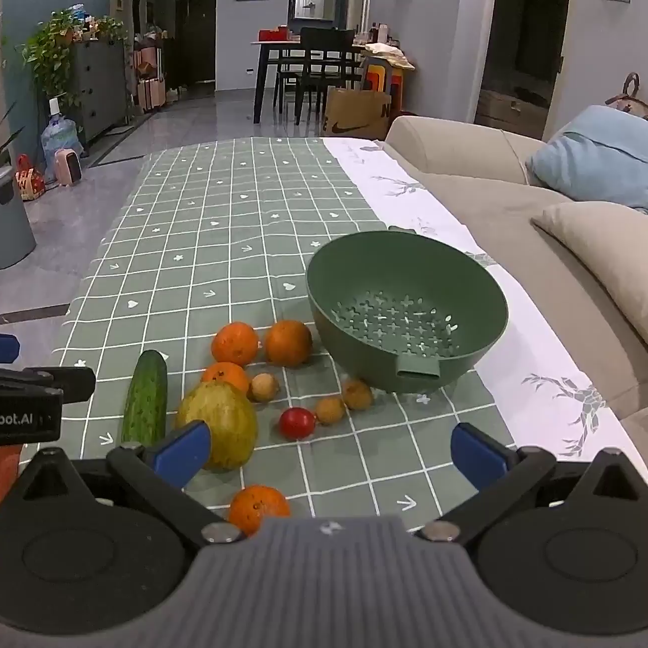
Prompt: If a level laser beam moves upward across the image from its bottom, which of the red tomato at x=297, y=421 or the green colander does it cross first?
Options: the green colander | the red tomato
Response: the red tomato

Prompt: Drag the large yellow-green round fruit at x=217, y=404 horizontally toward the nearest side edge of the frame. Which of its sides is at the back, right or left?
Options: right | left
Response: right

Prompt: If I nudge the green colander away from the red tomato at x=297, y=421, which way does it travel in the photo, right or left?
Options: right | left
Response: right

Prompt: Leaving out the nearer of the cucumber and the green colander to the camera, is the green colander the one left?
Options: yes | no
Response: yes

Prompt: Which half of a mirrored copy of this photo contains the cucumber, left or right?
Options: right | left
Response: right

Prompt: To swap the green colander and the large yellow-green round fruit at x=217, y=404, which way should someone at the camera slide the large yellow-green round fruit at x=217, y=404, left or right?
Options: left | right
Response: right

